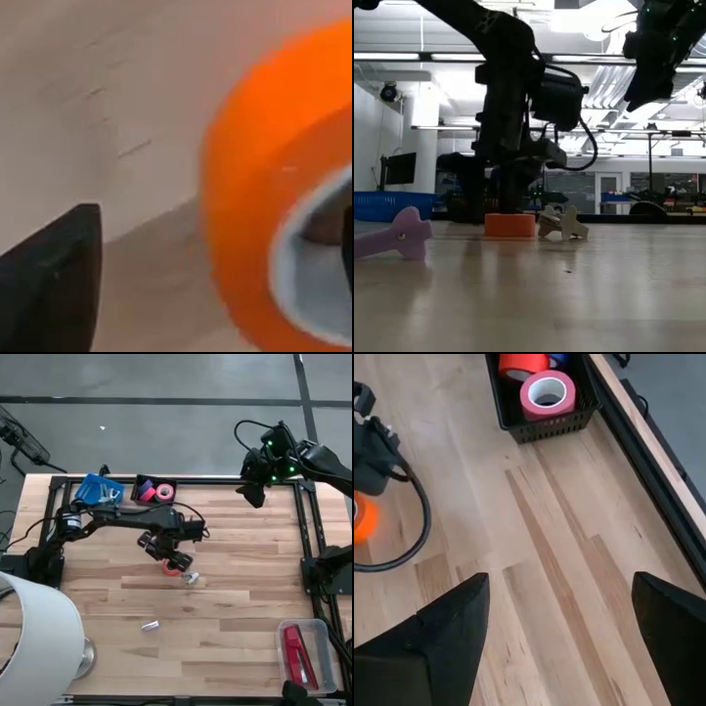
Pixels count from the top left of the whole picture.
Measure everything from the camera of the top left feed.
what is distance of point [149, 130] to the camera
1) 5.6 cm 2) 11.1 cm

2

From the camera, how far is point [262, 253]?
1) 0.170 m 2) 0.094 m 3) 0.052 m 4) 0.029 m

2

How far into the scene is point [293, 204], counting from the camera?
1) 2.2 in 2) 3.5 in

2

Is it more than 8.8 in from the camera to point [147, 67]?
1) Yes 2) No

2

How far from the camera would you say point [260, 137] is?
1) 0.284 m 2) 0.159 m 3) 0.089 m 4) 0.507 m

3

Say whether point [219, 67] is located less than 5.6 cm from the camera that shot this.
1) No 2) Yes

1

